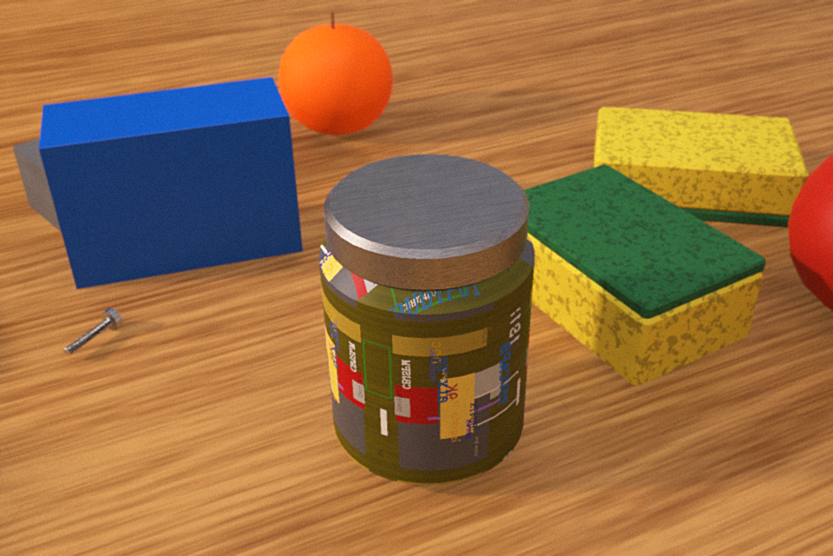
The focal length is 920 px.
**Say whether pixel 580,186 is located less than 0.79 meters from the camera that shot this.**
Yes.

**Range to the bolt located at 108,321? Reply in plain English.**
The bolt located at 108,321 sits about 0.400 meters away.

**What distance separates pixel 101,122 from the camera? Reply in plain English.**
0.410 meters from the camera.

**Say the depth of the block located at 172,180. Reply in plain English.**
I'd say 0.415 meters.

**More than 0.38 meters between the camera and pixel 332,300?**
No.

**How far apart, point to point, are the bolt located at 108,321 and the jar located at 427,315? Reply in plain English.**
I get 0.183 meters.

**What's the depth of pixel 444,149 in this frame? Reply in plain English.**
Looks like 0.546 meters.

